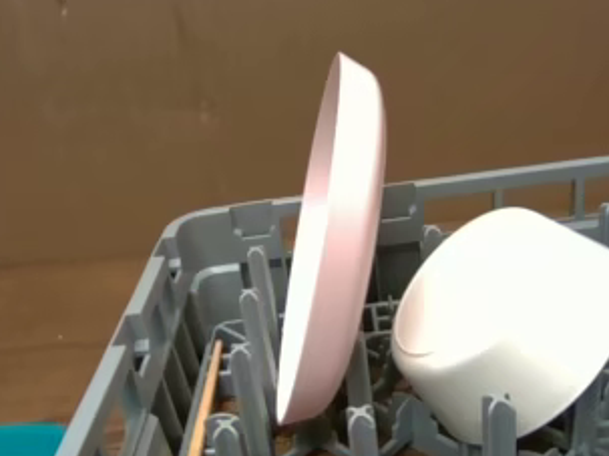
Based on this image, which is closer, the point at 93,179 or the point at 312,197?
the point at 312,197

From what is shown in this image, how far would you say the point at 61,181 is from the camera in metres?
0.634

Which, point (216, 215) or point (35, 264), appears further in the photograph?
point (35, 264)

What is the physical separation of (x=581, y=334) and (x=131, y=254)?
48.9 centimetres

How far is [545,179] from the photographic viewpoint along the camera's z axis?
420 mm

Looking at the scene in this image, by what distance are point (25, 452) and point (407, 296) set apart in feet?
0.817

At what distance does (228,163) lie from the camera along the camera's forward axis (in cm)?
61.5

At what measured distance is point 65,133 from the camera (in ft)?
2.015

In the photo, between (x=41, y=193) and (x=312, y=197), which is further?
(x=41, y=193)

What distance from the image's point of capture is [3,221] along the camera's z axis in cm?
65.6

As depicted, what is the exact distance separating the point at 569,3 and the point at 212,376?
415 millimetres

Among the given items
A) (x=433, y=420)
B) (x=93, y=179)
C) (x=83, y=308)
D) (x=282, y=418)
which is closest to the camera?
(x=282, y=418)

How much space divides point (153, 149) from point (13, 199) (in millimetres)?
160

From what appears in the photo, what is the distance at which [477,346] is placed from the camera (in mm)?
271

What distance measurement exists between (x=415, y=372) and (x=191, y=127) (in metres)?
0.380

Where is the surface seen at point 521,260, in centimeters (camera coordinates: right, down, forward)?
(9.5, 1.5, 28.8)

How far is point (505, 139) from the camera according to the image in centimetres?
59.0

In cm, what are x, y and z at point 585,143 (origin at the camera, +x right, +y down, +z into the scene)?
(24.9, -7.4, 58.7)

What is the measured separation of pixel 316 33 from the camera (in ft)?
1.853

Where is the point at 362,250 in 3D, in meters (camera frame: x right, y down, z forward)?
(0.022, 0.009, 0.247)

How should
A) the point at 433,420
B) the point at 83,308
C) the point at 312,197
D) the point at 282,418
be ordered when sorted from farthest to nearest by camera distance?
the point at 83,308
the point at 312,197
the point at 433,420
the point at 282,418

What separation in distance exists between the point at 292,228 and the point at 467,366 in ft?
0.663

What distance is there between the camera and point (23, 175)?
2.081ft
